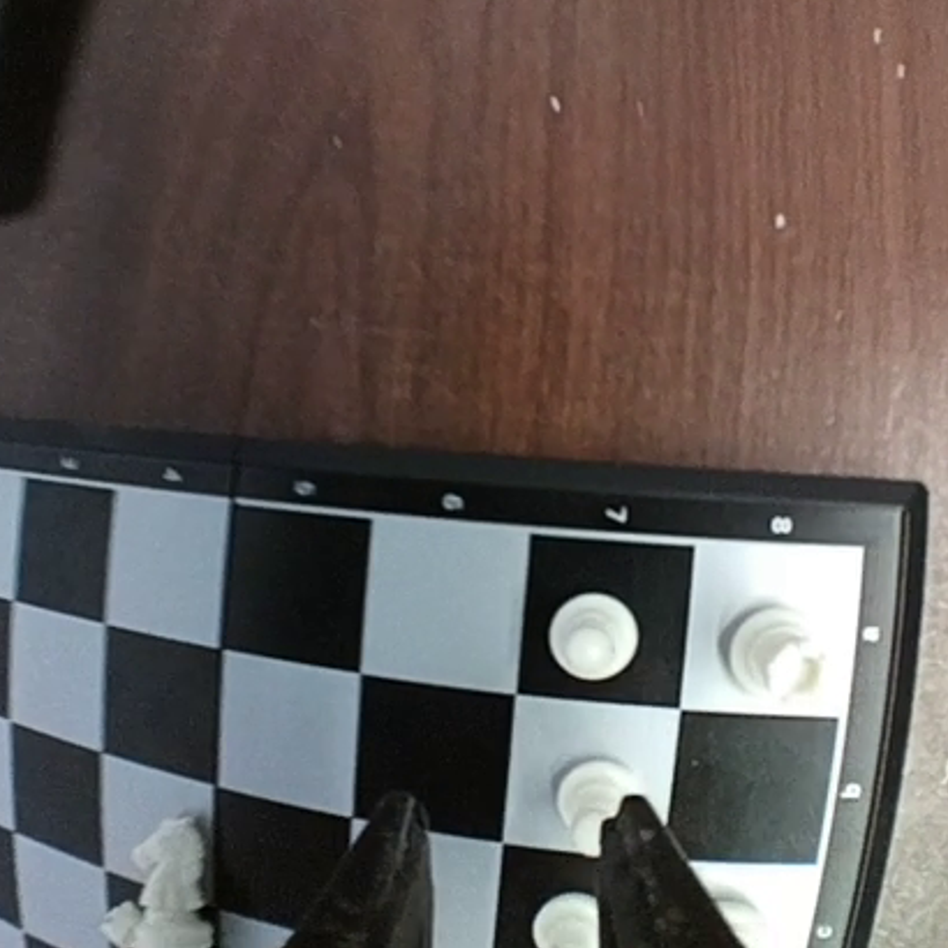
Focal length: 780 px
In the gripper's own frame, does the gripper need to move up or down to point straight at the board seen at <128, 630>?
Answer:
down
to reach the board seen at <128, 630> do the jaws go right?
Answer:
No
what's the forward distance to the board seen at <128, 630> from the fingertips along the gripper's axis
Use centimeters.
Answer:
6.2
